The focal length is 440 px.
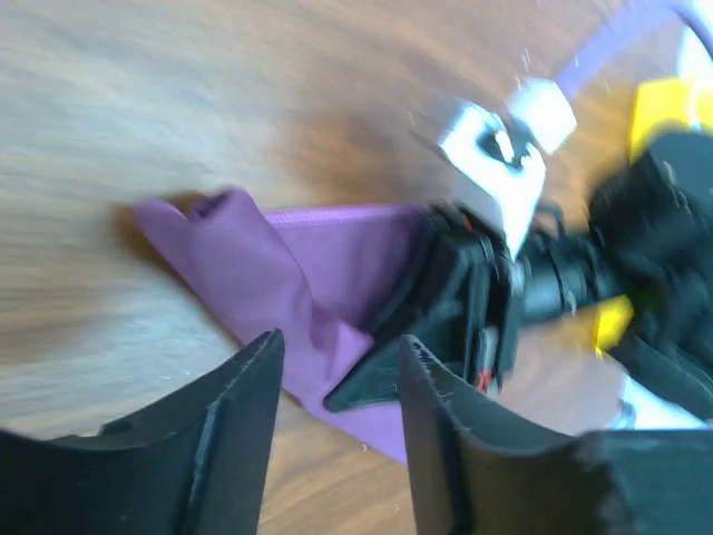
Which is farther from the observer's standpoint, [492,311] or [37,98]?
[492,311]

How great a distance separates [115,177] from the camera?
0.17 metres

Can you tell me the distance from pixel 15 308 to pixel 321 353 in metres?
0.13

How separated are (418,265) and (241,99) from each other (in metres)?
0.13

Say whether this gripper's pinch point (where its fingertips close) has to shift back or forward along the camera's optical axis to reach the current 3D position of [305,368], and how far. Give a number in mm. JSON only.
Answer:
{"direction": "forward", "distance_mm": 82}

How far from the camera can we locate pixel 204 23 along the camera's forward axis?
0.19m

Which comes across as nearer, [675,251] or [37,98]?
[37,98]

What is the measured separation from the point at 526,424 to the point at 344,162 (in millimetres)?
200

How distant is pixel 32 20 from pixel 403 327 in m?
0.20

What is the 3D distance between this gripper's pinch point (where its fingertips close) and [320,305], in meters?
0.10

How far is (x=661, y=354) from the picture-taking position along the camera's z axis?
0.24 meters

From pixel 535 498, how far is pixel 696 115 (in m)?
0.64

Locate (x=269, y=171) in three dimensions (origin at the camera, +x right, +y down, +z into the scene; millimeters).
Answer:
(-48, -51, 220)

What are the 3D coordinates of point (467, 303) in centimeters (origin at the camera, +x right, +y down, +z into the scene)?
(5.3, 1.7, 22.2)

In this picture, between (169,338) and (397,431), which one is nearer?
(169,338)

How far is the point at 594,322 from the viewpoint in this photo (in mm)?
570

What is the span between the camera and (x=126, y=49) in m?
0.17

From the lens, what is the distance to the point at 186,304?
0.665 feet

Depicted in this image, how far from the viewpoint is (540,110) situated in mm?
182

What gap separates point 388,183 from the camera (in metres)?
0.28

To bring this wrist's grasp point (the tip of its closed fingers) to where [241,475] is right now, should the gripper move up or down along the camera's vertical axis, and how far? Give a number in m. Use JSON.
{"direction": "down", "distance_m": 0.021}

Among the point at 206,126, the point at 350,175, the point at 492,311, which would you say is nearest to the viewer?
the point at 206,126

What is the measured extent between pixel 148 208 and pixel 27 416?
0.09m

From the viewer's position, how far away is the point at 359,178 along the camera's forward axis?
26.0 centimetres

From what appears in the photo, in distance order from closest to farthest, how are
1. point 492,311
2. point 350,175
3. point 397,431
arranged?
point 492,311 < point 350,175 < point 397,431

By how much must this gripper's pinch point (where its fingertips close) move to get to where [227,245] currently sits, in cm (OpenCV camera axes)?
(-4.9, -3.5, 3.5)

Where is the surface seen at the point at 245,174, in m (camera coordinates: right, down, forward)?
(-0.058, -0.047, 0.212)
